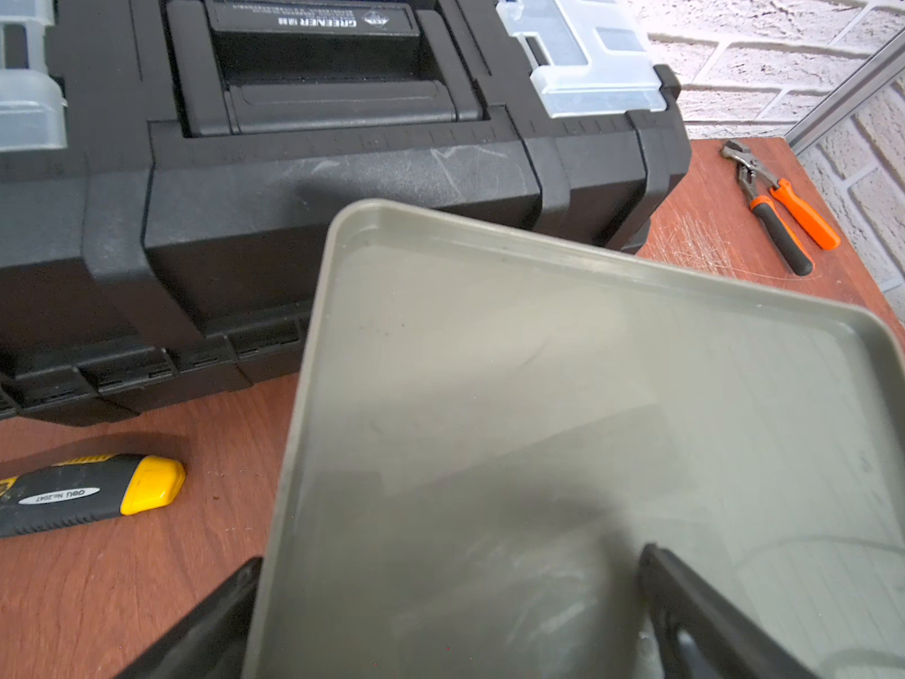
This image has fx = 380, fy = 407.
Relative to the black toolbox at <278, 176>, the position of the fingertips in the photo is lower.
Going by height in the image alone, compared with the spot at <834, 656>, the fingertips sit higher.
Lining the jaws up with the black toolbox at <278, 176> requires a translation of 6.9 centimeters left and 7.8 centimeters up.
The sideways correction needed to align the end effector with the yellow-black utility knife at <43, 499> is 24.1 centimeters left.
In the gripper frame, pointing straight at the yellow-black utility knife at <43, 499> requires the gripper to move down.
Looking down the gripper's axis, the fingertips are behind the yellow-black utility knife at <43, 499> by 9.6 centimeters.
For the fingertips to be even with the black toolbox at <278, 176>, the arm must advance 9.3 centimeters.
